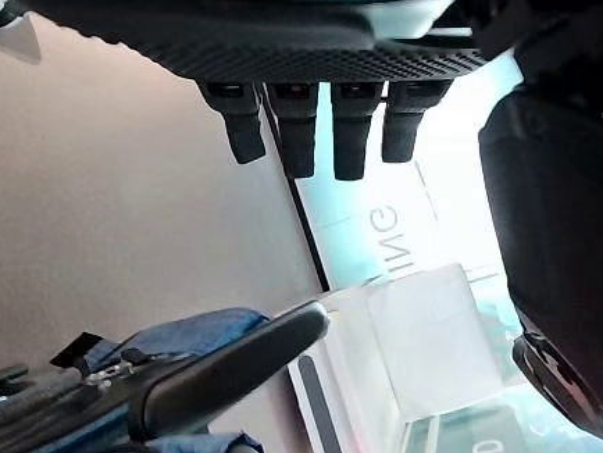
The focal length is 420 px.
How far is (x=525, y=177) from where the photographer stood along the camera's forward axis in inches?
2.61

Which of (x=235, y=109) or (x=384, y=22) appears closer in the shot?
(x=384, y=22)

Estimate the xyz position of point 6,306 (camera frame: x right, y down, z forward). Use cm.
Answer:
(-51.3, 13.9, 78.2)

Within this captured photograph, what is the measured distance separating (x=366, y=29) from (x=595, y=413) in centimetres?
7.8

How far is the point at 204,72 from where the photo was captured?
8.4 cm

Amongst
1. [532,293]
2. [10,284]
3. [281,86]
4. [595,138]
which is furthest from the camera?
[10,284]

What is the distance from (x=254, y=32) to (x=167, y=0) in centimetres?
1.3

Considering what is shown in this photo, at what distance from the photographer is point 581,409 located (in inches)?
3.01

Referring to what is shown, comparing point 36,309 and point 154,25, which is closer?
point 154,25

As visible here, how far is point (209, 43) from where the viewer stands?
0.07 meters

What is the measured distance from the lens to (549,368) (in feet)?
0.27

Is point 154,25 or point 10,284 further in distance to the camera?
point 10,284

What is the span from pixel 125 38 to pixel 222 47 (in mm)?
15

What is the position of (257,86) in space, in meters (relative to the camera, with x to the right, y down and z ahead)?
(-0.014, -0.044, 0.133)

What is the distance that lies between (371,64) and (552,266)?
0.05 meters

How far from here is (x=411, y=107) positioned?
0.13 m

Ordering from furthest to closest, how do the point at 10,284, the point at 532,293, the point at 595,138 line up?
the point at 10,284 → the point at 532,293 → the point at 595,138

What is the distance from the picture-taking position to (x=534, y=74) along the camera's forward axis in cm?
6.2

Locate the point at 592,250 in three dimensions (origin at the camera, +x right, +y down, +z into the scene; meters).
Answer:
(0.044, 0.004, 0.061)

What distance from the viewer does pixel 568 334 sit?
0.238 feet

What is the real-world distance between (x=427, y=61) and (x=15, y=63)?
44.73 inches

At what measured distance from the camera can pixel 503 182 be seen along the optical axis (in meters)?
0.07
